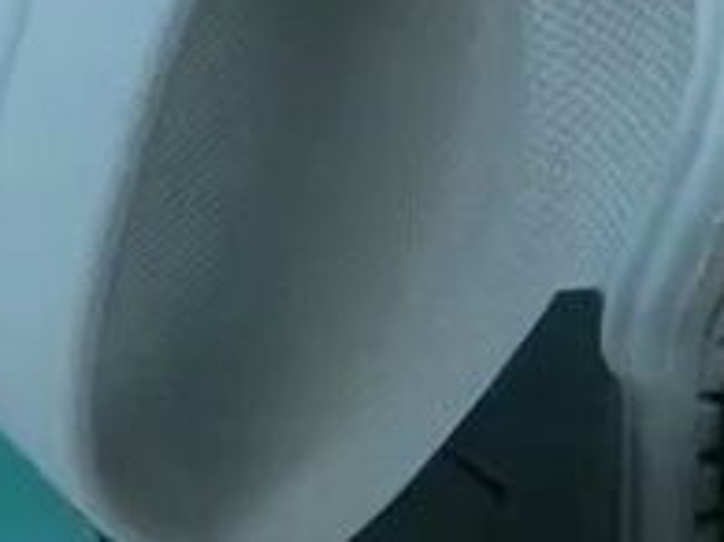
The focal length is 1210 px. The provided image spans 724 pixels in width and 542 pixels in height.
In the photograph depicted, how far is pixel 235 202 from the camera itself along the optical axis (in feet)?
0.463

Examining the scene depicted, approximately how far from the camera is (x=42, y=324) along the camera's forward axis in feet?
0.488

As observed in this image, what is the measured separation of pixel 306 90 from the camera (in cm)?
13.7

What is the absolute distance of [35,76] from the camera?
149mm

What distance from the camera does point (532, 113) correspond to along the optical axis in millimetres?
122

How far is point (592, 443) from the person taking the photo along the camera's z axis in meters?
0.076

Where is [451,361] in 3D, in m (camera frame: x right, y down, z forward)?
(0.010, 0.010, 0.134)

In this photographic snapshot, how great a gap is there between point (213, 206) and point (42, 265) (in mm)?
23

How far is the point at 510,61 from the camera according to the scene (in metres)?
0.124

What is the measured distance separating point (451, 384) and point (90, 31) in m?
0.057

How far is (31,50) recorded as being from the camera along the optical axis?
14.9 cm

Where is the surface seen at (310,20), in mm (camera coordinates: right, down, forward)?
(-5, -28, 135)

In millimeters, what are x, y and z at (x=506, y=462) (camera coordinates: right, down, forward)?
(9, 11, 74)

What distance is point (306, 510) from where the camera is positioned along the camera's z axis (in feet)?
0.483
